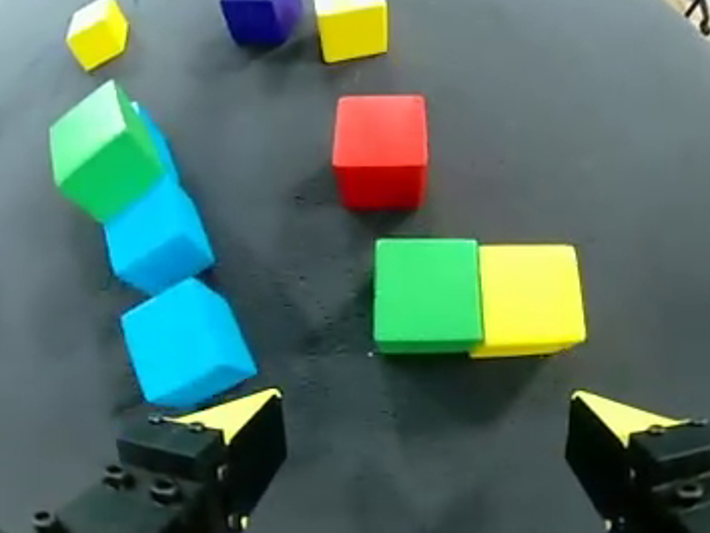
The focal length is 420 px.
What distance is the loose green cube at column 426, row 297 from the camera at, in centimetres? 11.7
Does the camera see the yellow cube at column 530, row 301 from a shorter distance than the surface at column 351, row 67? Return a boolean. true
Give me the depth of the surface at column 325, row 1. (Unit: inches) 6.4
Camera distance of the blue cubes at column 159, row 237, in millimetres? 131
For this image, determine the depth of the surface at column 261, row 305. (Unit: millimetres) 152
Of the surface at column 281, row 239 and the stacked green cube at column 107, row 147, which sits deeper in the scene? surface at column 281, row 239
